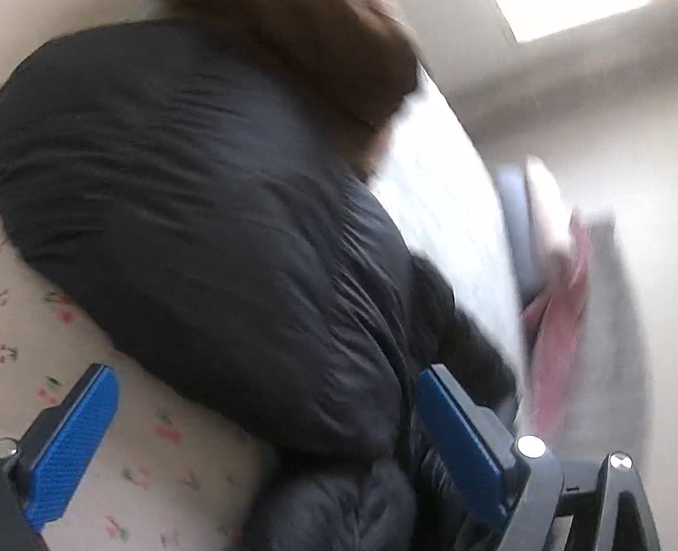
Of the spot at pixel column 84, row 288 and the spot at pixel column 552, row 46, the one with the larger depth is the spot at pixel column 552, row 46.
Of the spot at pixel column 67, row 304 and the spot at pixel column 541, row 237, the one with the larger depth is the spot at pixel column 541, row 237.
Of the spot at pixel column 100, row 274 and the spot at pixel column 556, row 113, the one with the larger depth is the spot at pixel column 556, row 113.
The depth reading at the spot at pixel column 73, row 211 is 14 centimeters.
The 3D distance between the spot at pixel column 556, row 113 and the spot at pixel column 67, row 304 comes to 294 centimeters.
